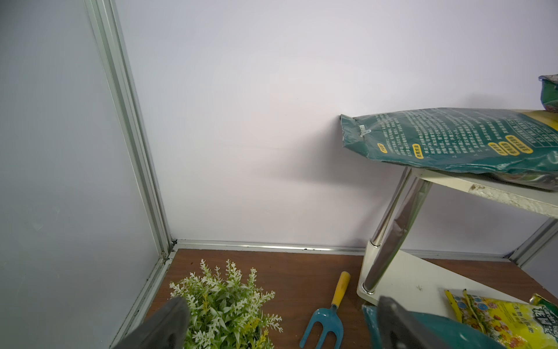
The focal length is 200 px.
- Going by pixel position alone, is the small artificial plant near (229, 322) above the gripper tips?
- no
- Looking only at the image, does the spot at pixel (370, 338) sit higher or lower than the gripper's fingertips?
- lower
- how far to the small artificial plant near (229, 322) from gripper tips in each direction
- left by 62 millimeters, down by 170 millimeters, forward by 86 millimeters
